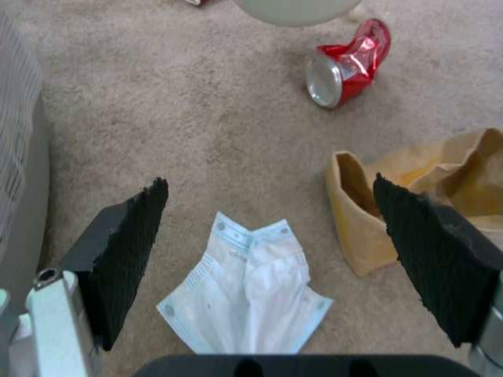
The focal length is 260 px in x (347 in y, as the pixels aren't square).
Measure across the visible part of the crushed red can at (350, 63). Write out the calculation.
Real size ≈ 13.0 cm
Opposite edges: (307, 87), (390, 42)
Apparent size = √((390 − 307)² + (87 − 42)²) = 94 px
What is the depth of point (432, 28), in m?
0.469
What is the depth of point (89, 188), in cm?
26.8
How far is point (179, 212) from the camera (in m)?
0.261
